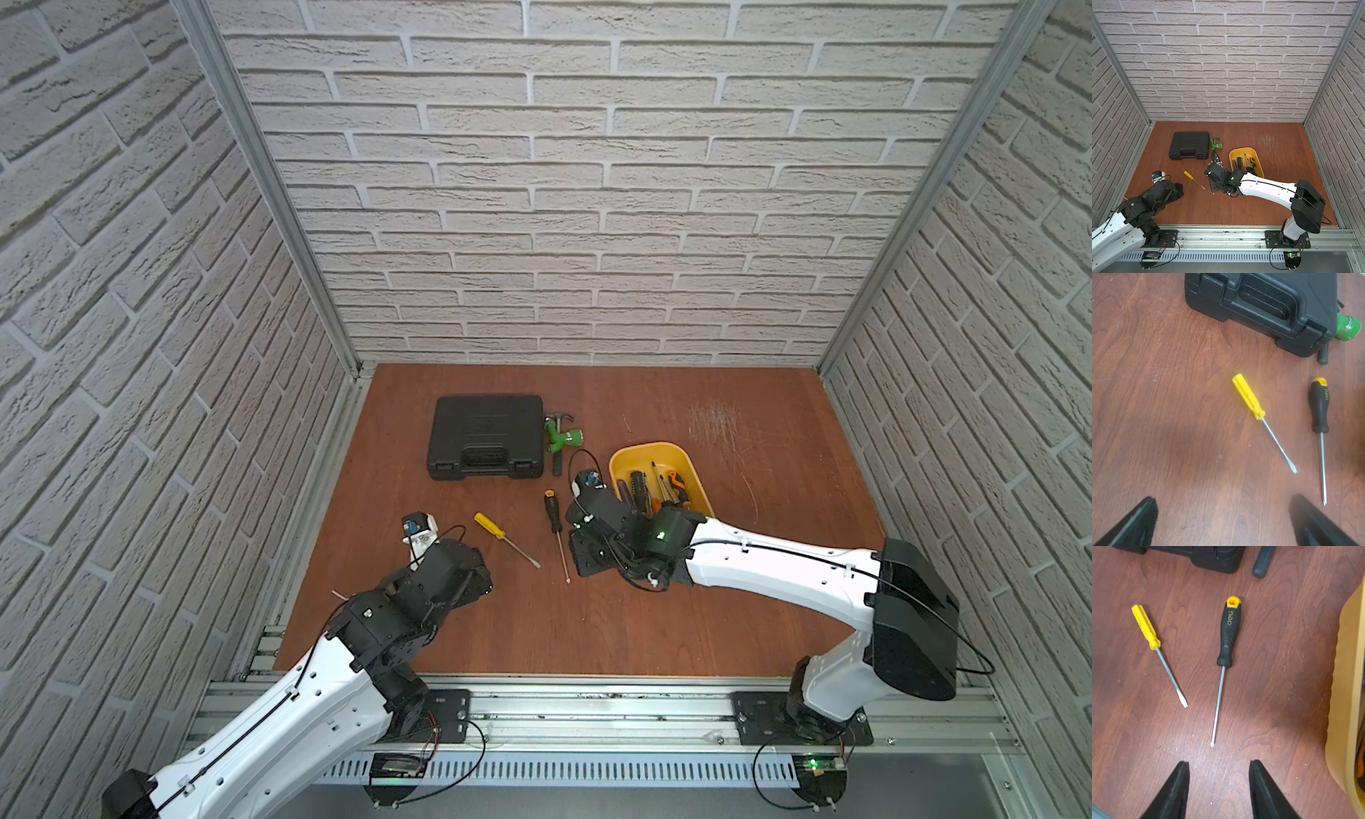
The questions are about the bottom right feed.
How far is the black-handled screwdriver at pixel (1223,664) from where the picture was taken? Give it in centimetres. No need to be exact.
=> It's roughly 21 cm from the lens.
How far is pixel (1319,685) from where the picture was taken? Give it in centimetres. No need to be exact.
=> It's roughly 20 cm from the lens.
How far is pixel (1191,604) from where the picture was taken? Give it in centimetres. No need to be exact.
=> It's roughly 23 cm from the lens.
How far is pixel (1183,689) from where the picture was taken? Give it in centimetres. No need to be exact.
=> It's roughly 22 cm from the lens.
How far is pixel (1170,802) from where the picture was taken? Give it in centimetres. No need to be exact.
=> It's roughly 7 cm from the lens.
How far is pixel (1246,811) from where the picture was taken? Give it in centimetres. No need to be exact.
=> It's roughly 20 cm from the lens.
